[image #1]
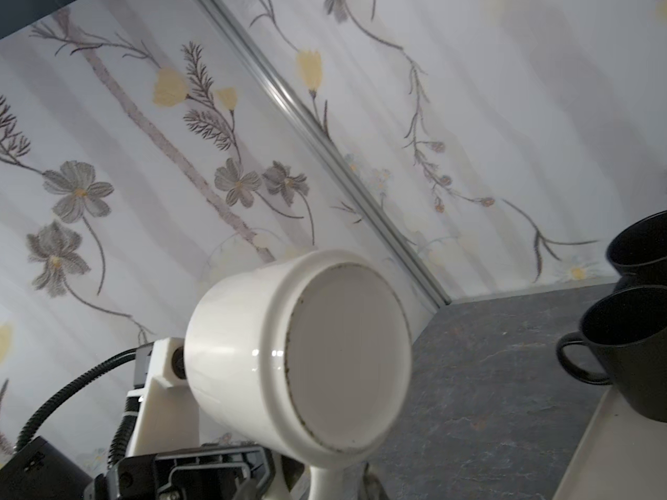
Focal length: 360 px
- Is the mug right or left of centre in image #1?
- Right.
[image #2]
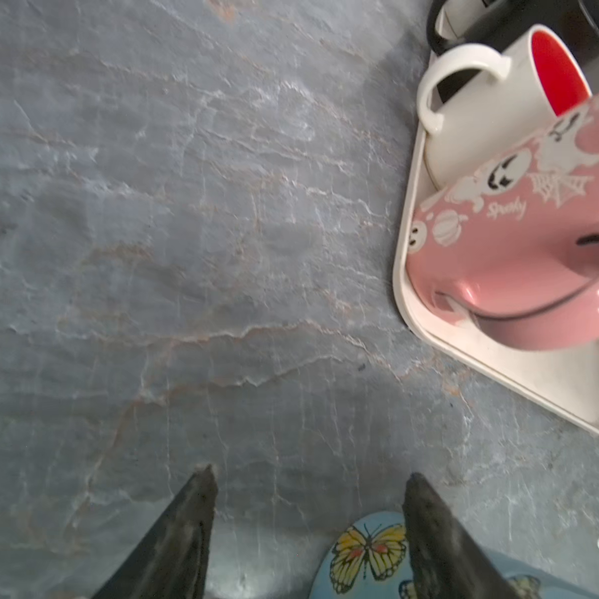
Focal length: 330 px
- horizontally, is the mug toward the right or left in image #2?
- Right.
